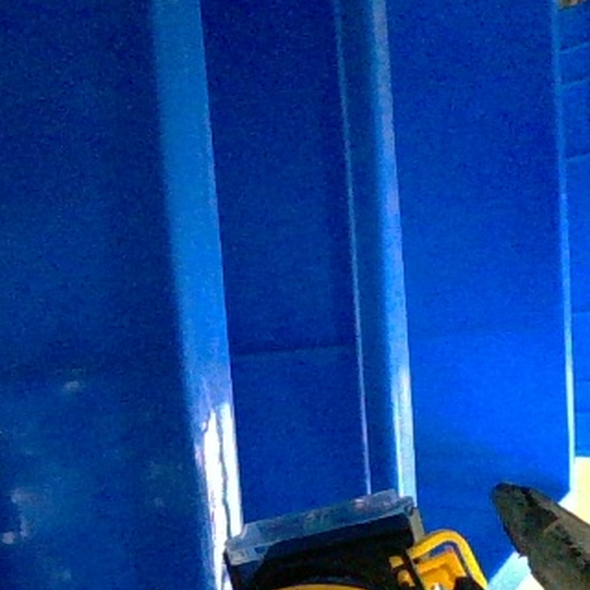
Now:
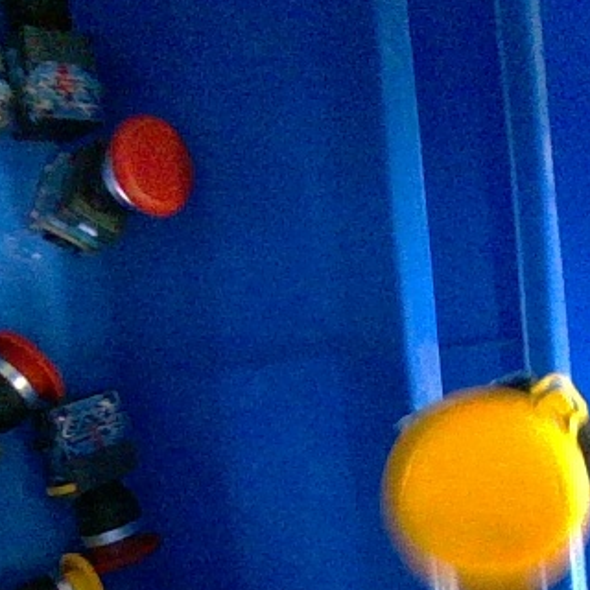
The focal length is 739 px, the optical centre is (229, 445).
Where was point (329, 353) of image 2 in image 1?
[104, 371]
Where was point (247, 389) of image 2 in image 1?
[22, 407]
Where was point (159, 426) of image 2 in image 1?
out of view
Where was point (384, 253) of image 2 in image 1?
[160, 253]
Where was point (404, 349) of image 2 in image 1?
[183, 374]
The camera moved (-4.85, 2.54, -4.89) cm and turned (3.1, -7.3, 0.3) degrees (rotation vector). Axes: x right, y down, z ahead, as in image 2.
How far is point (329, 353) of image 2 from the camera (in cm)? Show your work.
In image 1: (104, 371)
Lens distortion: small
Corrected for the turn = (104, 371) rotated by (-3.1, 7.3, -0.3) degrees = (199, 412)
Parallax in x = 199 − 329 = -130 px
Pixels from centre = 199 − 229 = -30 px
Depth = (focal length × move right − pixels from centre × move ahead) / parallax = (739 × (-4.85) − (-30) × (-4.89)) / (-130) = (-3584.15 − 146.7) / (-130) = -3730.85 / (-130) = 28.7 cm
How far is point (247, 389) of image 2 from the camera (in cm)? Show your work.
In image 1: (22, 407)
Lens distortion: small
Corrected for the turn = (22, 407) rotated by (-3.1, 7.3, -0.3) degrees = (121, 448)
Parallax in x = 121 − 247 = -126 px
Pixels from centre = 121 − 229 = -108 px
Depth = (focal length × move right − pixels from centre × move ahead) / parallax = (739 × (-4.85) − (-108) × (-4.89)) / (-126) = (-3584.15 − 528.12) / (-126) = -4112.27 / (-126) = 32.6 cm
